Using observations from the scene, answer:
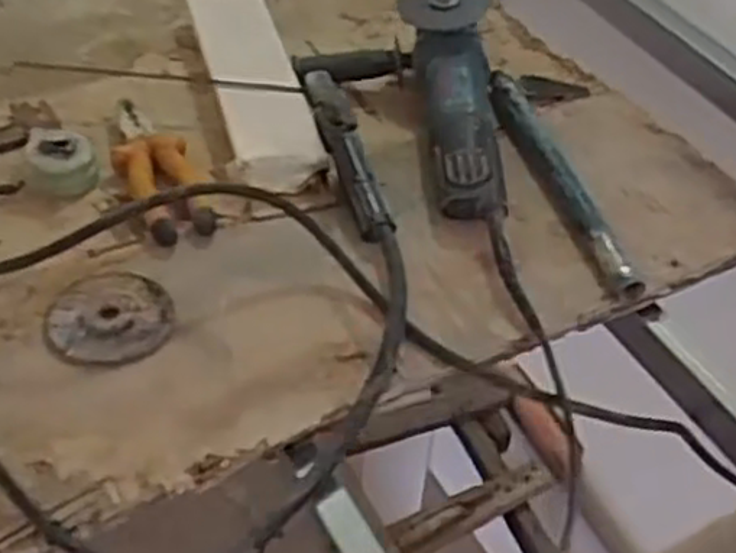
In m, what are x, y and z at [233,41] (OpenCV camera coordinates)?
(-0.131, -0.229, 1.003)

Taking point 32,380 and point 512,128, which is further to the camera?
point 512,128

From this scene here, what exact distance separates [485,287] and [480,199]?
0.248 feet

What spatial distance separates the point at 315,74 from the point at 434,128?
12.9 cm

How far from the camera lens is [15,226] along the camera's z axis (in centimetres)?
85.9

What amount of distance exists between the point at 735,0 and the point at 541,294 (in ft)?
1.575

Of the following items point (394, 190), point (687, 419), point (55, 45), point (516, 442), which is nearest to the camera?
point (687, 419)

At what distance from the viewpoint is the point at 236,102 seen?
3.017ft

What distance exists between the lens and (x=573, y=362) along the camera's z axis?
0.817 m

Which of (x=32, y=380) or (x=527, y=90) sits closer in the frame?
(x=32, y=380)

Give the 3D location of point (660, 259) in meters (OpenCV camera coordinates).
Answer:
(0.251, -0.014, 0.872)

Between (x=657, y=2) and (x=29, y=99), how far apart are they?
0.679m

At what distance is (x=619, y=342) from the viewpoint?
2.770 feet

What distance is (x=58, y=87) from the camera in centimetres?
100.3

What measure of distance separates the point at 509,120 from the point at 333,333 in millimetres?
297

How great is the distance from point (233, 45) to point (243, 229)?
0.225 meters

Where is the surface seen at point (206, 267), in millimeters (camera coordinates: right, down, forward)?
(-133, -8, 846)

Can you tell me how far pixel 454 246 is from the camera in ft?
2.869

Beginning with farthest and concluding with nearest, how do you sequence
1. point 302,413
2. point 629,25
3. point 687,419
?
1. point 629,25
2. point 687,419
3. point 302,413

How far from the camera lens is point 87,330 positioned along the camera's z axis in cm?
78.1

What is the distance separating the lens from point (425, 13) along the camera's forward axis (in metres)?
0.961

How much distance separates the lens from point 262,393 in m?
0.759

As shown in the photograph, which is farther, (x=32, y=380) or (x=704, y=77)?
(x=704, y=77)
